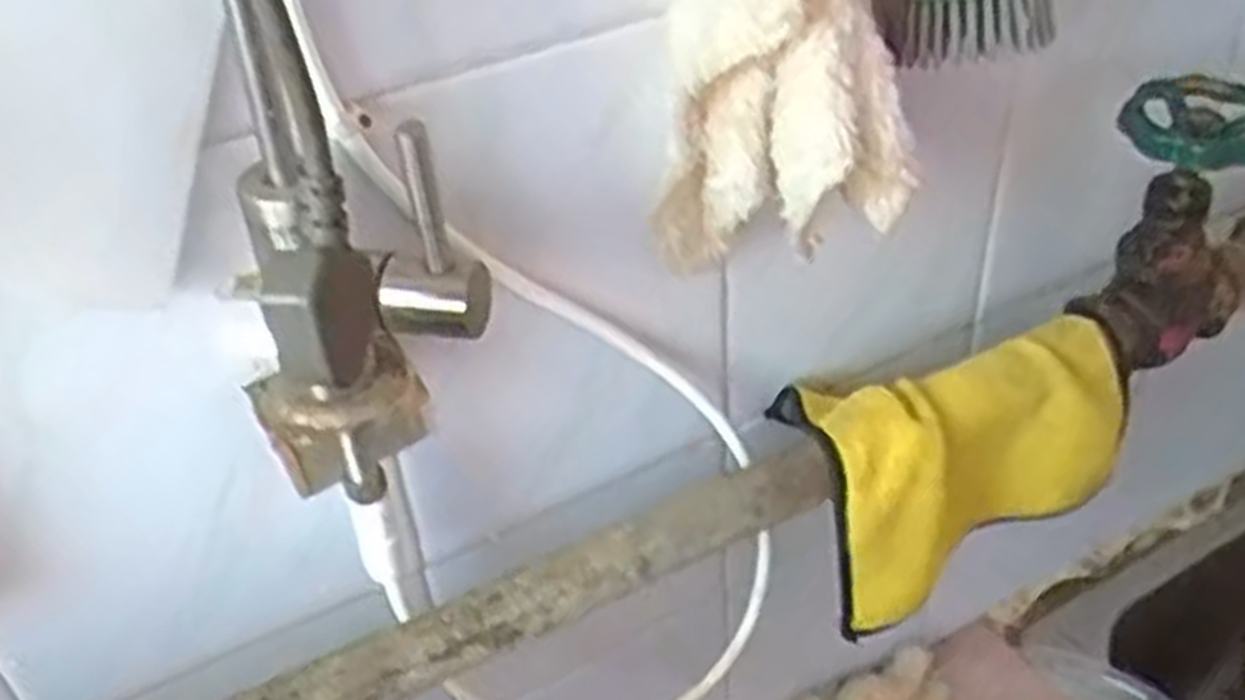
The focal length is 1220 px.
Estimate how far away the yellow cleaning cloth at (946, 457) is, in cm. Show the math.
Edge pixels: (834, 509), (1127, 409)
True size ≈ 14.0 cm
Apparent size = √((1127 - 834)² + (509 - 409)²) = 310 px
Depth = focal length × true size / apparent size = 1220 × 14.0 / 310 = 55.1 cm
